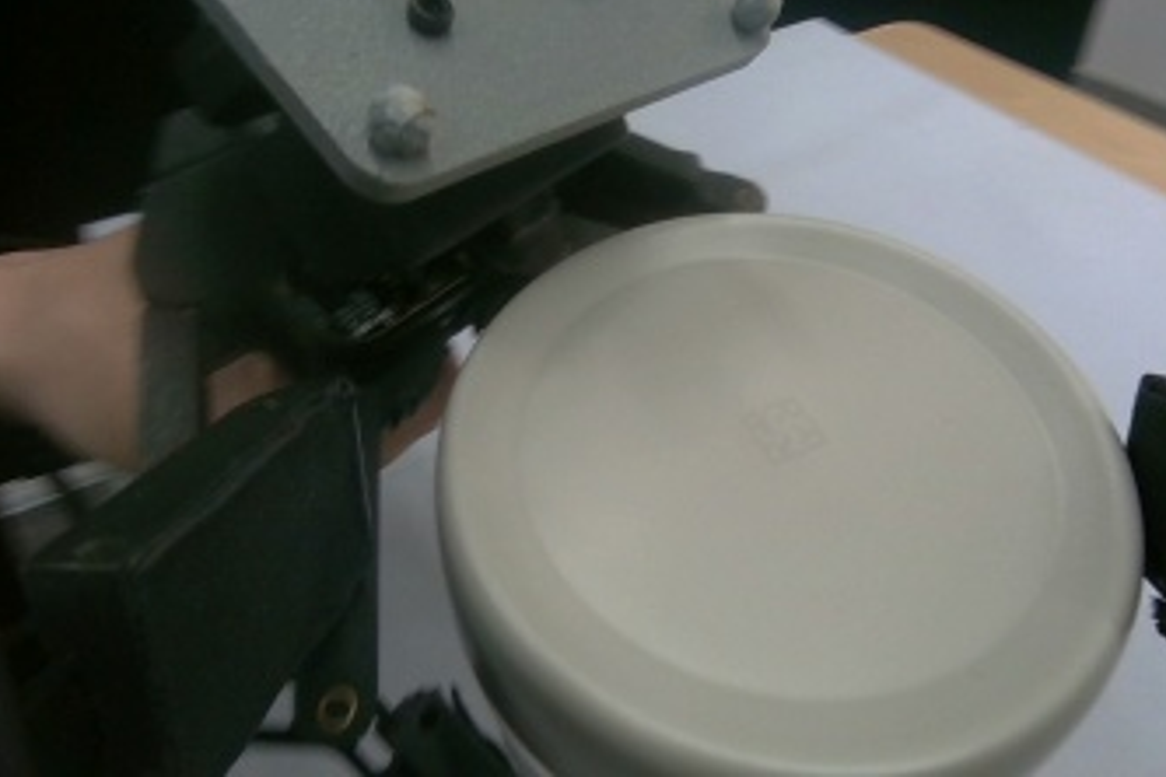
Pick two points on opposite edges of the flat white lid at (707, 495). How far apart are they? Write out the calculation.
Real span ~ 6.9 cm
Opposite edges: (439, 495), (1132, 495)
Apparent span = 1132 - 439 = 693 px
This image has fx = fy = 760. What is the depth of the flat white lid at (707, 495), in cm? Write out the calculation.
Depth = focal length * real span / apparent span = 760 * 6.9 / 693 = 7.6 cm
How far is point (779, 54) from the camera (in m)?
0.534
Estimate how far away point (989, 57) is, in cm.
56.5
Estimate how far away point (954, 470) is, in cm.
7.8
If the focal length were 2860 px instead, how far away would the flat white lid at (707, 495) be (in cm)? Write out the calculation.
Depth = focal length * real span / apparent span = 2860 * 6.9 / 693 = 28.5 cm
